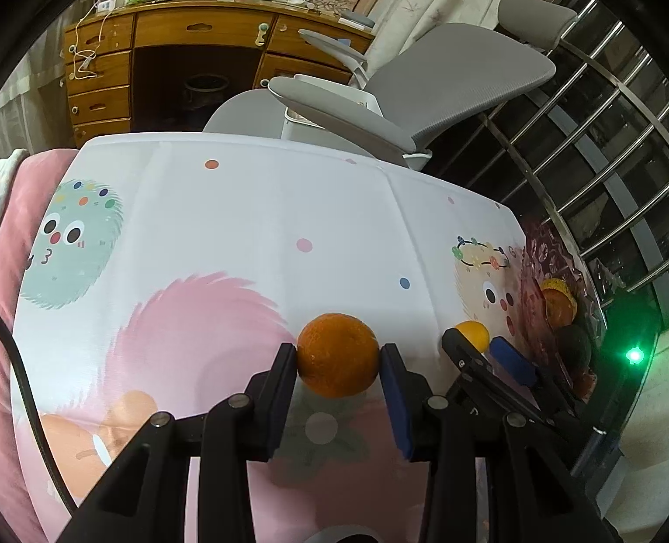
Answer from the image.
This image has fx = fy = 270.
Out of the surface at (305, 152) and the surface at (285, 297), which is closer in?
The surface at (285, 297)
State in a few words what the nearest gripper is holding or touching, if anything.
A round orange fruit.
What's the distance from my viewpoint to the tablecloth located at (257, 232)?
~19.2 centimeters
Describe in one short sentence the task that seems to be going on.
A gripper seems to be picking up or moving a piece of fruit over a table.
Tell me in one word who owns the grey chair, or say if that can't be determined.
Unknown
